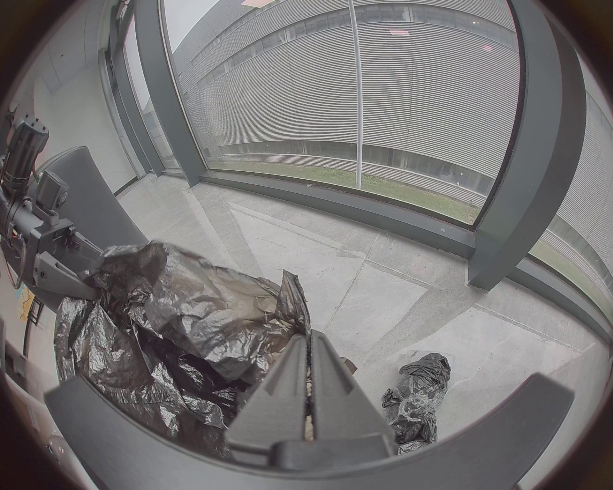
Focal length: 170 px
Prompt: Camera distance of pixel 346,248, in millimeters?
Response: 419 millimeters

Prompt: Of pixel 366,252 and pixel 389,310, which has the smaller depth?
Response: pixel 389,310

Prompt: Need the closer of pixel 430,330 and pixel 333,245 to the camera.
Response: pixel 430,330

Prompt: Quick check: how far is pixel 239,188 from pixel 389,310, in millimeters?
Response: 777 millimeters

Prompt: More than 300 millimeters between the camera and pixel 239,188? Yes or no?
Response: yes

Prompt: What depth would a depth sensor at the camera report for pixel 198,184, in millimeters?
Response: 957 millimeters

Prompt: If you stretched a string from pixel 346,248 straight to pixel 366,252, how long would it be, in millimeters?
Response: 51 millimeters

